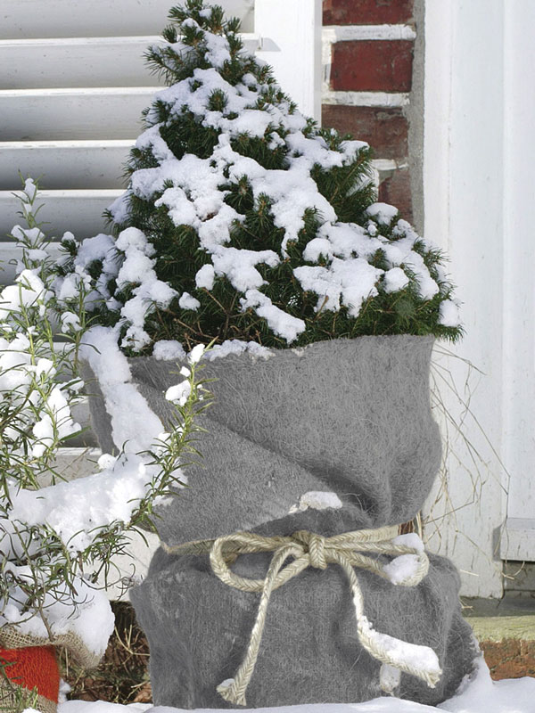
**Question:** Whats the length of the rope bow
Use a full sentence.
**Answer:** The span of the rope bow along its longest direction is 26.2 centimeters.

